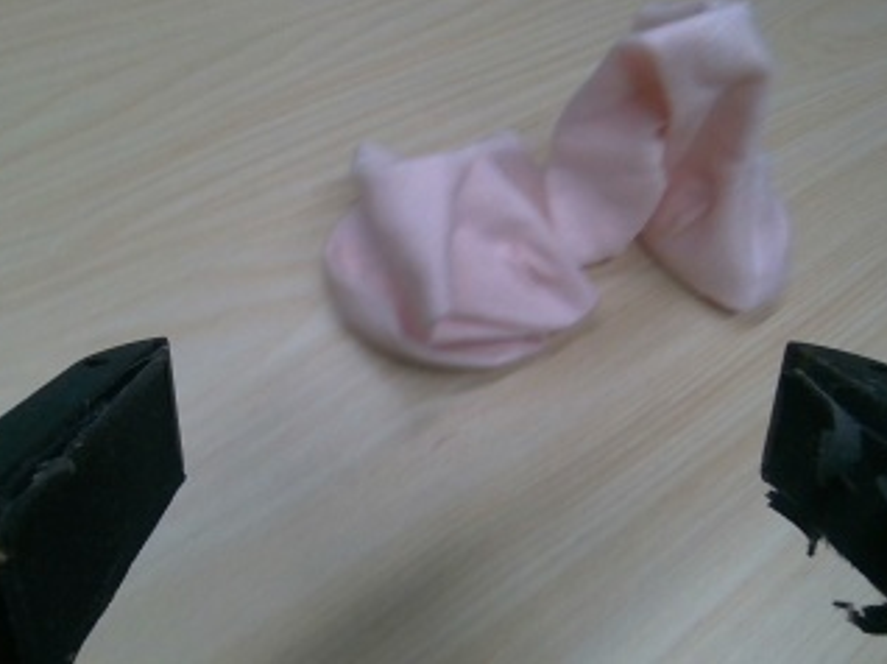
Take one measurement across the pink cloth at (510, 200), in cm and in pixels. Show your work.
Physical span ≈ 12.8 cm
Edge pixels: (331, 241), (755, 145)
Span in the image = √((755 − 331)² + (241 − 145)²) = 435 px
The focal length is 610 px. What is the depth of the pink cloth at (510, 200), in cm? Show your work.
Depth = focal length × physical span ÷ span in the image = 610 × 12.8 ÷ 435 = 17.9 cm
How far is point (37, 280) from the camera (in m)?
0.182
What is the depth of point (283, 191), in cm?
21.0
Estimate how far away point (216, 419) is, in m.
0.165
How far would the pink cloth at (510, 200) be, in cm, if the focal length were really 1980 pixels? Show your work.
Depth = focal length × physical span ÷ span in the image = 1980 × 12.8 ÷ 435 = 58.3 cm
